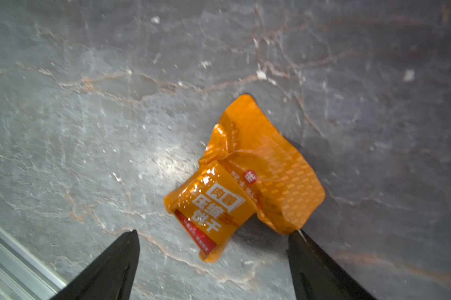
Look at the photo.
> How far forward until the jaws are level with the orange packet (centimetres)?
approx. 1.2 cm
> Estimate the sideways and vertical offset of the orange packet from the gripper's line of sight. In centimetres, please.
right by 2.1 cm; up by 3.5 cm
